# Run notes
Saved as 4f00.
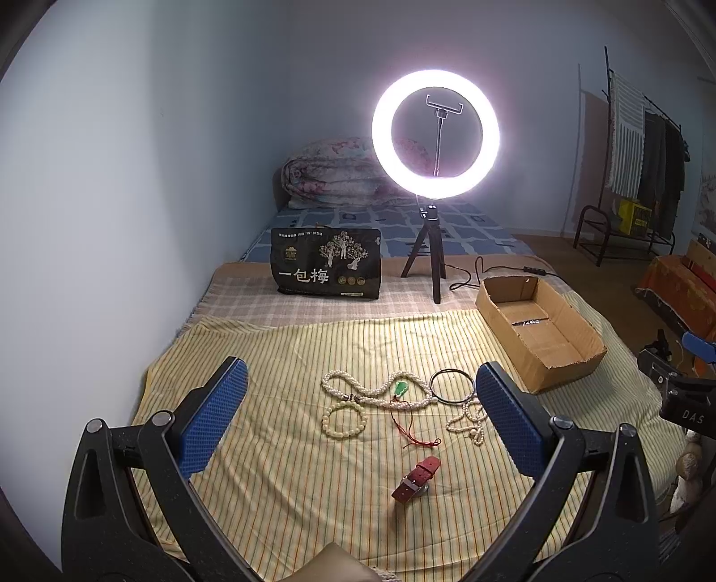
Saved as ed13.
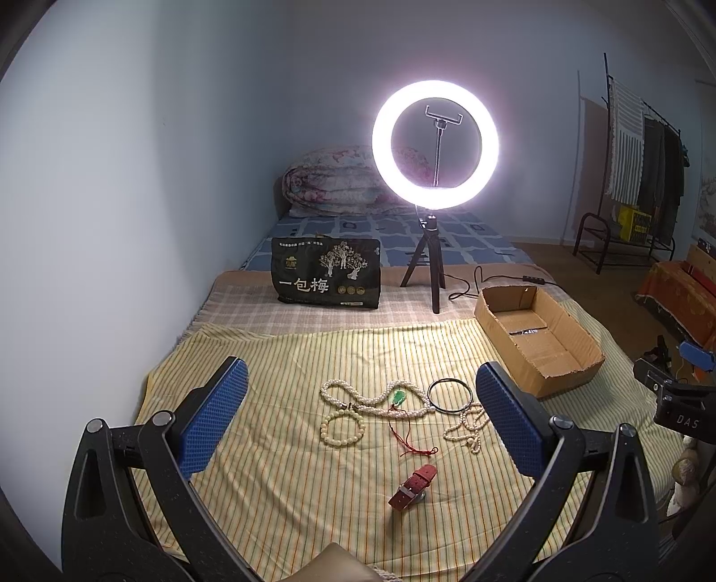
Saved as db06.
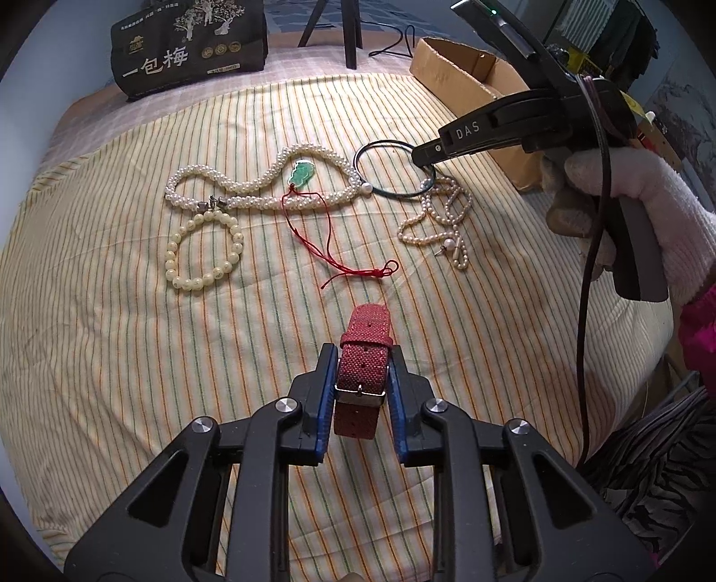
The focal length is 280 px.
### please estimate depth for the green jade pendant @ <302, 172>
203 mm

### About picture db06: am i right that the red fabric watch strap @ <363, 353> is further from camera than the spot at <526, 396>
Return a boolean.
false

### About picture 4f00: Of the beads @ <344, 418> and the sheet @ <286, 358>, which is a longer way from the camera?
the sheet

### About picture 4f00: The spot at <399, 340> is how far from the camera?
469 mm

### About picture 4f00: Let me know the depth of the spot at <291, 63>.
1222 mm

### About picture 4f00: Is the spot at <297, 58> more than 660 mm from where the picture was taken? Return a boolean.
true

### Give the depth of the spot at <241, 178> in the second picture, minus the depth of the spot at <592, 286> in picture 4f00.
-399 mm

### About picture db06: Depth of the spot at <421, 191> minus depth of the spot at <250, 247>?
37 mm

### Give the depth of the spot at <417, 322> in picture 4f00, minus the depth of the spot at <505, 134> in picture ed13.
-1000 mm

